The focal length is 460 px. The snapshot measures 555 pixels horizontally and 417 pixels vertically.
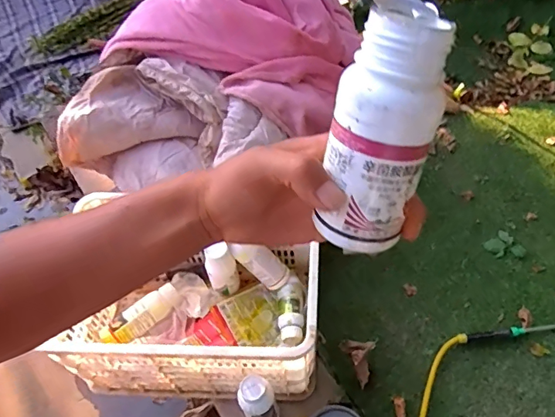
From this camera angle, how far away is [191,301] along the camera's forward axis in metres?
1.110

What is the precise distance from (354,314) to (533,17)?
176.6 cm

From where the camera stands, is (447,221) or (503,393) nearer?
(503,393)

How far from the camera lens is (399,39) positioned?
0.207m

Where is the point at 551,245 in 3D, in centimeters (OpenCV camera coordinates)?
(78.8, 10.7, 125.5)

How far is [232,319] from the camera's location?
1.097 meters

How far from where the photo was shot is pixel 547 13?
2.042 meters

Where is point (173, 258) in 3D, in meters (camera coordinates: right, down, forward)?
(-0.075, 0.037, 0.336)

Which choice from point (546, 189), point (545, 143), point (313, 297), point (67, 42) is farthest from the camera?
point (67, 42)

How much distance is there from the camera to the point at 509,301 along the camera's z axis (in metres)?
1.148

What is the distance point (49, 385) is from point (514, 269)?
1470mm

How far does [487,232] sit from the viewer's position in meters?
1.294

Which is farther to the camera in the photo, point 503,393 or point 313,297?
point 503,393

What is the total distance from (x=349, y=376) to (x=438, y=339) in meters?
0.258

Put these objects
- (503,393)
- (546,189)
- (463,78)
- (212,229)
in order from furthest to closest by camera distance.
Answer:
(463,78)
(546,189)
(503,393)
(212,229)

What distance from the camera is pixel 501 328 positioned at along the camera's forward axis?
1.104m

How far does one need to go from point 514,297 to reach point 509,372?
20.3cm

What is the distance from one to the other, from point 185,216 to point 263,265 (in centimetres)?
77.0

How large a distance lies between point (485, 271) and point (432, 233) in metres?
0.178

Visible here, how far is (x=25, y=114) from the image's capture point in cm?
227.5

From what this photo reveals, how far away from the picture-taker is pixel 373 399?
98.5 cm

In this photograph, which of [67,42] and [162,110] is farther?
[67,42]

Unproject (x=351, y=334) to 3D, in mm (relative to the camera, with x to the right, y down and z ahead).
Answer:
(187, 317, 1127)
